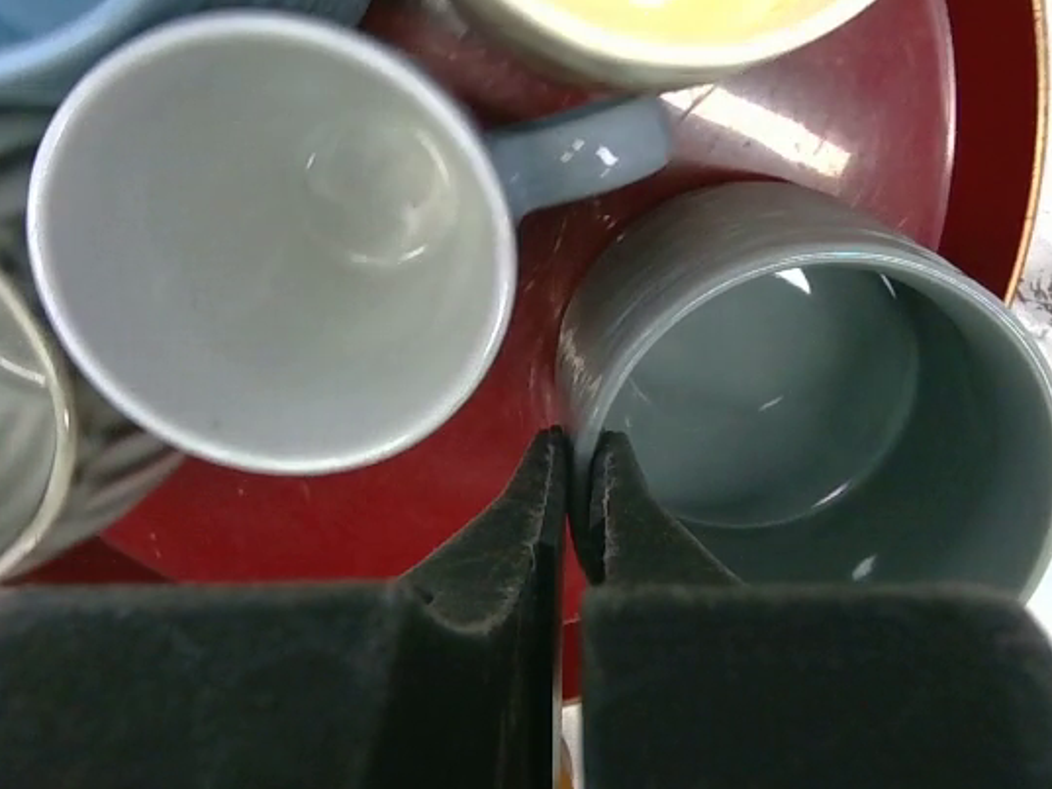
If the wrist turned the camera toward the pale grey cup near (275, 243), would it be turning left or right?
Left.
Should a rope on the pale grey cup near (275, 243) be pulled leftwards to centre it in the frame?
No.
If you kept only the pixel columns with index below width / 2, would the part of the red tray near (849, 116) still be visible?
No.
